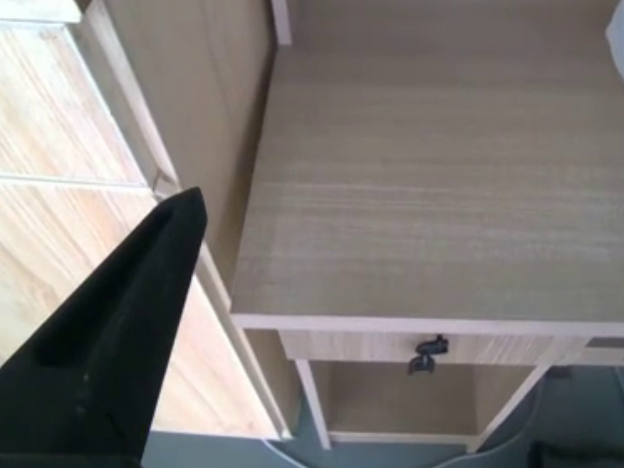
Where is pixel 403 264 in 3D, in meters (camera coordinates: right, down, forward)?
(0.075, 0.025, 0.459)

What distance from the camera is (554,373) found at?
1.09 m

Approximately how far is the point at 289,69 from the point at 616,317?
0.39 metres

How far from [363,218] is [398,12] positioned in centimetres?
29.3

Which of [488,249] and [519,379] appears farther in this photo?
[519,379]

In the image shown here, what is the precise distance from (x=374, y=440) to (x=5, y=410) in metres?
1.01

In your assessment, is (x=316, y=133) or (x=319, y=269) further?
(x=316, y=133)

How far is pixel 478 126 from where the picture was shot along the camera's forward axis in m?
0.54

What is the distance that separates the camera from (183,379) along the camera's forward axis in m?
0.72

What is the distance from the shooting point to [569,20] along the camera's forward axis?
620mm

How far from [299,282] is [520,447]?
0.79 meters

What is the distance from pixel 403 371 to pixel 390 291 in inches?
23.42

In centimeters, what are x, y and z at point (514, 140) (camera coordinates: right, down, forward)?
(19.5, -9.1, 52.6)

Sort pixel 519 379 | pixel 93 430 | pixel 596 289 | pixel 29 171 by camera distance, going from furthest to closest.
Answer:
pixel 519 379, pixel 596 289, pixel 29 171, pixel 93 430

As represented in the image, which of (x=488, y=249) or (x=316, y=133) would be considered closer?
(x=488, y=249)

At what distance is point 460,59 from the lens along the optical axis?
1.940 ft

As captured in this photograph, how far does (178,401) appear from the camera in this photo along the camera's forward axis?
32.31 inches

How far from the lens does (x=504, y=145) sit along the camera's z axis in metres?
0.52

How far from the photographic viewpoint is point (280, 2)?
56.8 cm

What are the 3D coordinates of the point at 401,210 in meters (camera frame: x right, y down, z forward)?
(0.078, -0.020, 0.488)

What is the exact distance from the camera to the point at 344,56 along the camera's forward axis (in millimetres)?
600

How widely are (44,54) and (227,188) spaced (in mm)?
235

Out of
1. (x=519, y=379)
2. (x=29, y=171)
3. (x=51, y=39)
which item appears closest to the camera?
(x=51, y=39)
